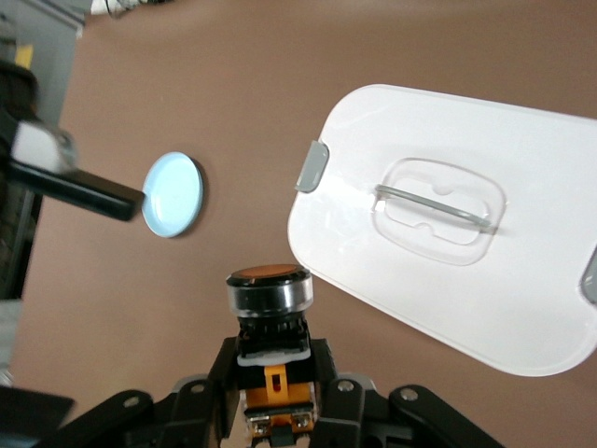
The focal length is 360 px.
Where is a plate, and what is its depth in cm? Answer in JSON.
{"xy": [173, 187], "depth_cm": 78.2}
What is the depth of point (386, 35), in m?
0.580
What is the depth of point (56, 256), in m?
1.020
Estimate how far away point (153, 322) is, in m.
0.782
